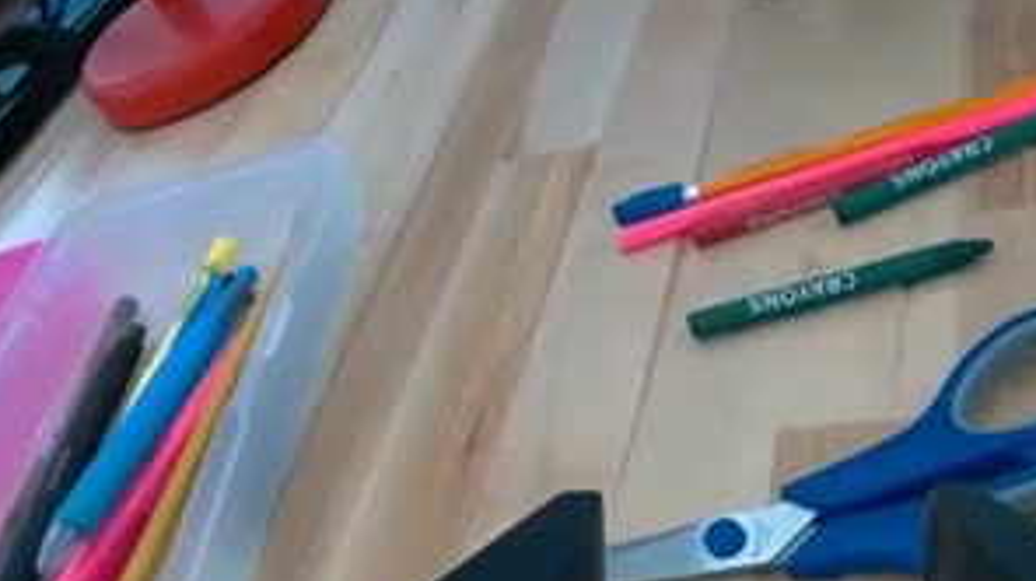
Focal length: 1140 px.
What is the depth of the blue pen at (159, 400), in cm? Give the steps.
True size ~ 13.0 cm
Edges: (42, 570), (251, 268)
Size in the image = sqrt((251 - 42)**2 + (570 - 268)**2) = 367 px
Depth = focal length * true size / size in the image = 1140 * 13.0 / 367 = 40.4 cm
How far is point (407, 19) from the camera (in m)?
0.574
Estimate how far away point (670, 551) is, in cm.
28.2
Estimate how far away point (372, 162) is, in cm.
48.5
